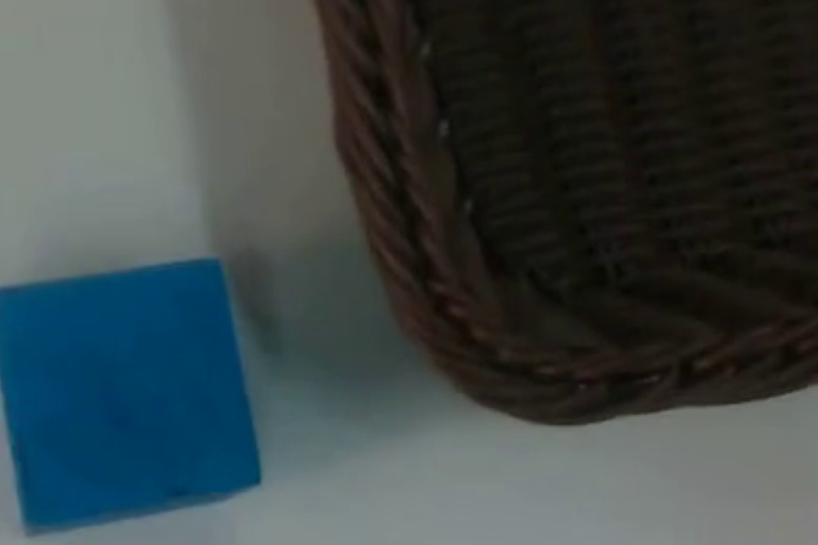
Prompt: Depth of the blue cube located at x=125, y=392 from the viewer? In cm, please. Answer in a sentence.
Response: I'd estimate 25.9 centimetres.

Prompt: How wide should I open the fingers to get around the blue cube located at x=125, y=392? In cm, please. Tell me briefly.
Response: Something like 4.8 centimetres.

